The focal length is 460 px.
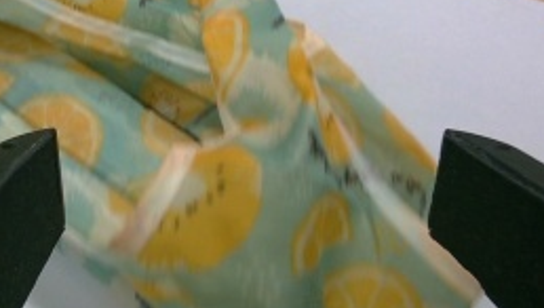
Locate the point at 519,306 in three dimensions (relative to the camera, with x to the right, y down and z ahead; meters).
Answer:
(0.039, 0.024, 0.082)

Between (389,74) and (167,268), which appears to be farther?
(389,74)

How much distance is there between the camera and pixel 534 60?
0.362 metres

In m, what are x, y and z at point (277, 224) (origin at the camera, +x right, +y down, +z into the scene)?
(0.001, 0.021, 0.143)

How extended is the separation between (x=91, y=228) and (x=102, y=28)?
0.340 ft

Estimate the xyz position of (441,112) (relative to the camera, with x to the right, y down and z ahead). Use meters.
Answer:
(0.109, -0.027, 0.314)

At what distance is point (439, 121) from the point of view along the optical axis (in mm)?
309

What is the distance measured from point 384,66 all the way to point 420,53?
1.34 inches

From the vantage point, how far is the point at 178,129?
0.229 m

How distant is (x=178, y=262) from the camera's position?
0.482ft

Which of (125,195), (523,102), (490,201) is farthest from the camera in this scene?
(523,102)

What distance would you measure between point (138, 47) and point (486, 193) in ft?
0.588

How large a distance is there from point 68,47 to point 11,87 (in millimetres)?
36

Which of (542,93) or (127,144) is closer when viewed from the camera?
(127,144)

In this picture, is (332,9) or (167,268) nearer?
(167,268)

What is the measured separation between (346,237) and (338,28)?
0.239 meters

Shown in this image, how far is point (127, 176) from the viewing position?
19.7 centimetres

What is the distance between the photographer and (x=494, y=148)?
0.091 m

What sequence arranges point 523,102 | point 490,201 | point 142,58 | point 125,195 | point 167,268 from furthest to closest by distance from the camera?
point 523,102 → point 142,58 → point 125,195 → point 167,268 → point 490,201

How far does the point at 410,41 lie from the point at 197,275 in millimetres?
276

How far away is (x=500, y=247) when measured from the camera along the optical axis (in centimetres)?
8.5

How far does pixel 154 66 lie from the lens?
0.728ft

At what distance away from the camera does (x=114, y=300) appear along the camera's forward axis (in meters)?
0.208
